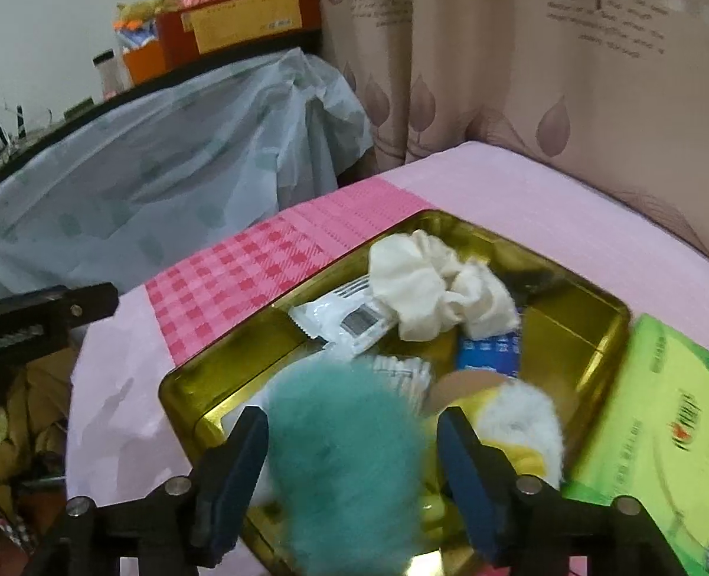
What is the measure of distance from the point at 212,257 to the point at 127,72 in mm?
852

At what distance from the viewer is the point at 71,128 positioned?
1.647ft

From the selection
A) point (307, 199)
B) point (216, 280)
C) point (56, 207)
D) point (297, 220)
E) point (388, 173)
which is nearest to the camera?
point (216, 280)

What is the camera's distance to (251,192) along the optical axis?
75.2 centimetres

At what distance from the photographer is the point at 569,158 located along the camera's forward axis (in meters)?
0.407

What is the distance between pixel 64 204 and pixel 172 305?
0.525 m

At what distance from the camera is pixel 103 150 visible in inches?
22.08

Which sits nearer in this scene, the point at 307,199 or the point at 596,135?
the point at 596,135

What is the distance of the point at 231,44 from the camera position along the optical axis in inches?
23.91

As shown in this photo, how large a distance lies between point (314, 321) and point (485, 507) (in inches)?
6.48

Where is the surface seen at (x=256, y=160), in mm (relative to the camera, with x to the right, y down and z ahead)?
(-211, -280, 735)

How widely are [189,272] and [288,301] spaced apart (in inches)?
6.58

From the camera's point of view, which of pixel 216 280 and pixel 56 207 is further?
pixel 56 207

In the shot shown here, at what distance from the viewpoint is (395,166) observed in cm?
61.5

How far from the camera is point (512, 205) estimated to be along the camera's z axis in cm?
38.4

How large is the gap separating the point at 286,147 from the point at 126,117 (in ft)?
1.152

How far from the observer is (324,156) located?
0.835 m

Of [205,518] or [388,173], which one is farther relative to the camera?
[388,173]

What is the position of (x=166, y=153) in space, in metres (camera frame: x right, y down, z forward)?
(-0.390, -0.290, 0.652)

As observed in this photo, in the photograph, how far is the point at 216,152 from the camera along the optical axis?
0.705 m

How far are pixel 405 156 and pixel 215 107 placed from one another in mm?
414

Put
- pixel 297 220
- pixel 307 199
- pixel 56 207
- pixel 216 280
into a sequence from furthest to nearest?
pixel 307 199 > pixel 56 207 > pixel 297 220 > pixel 216 280

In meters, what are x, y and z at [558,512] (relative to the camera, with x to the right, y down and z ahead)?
(0.047, 0.049, 0.060)
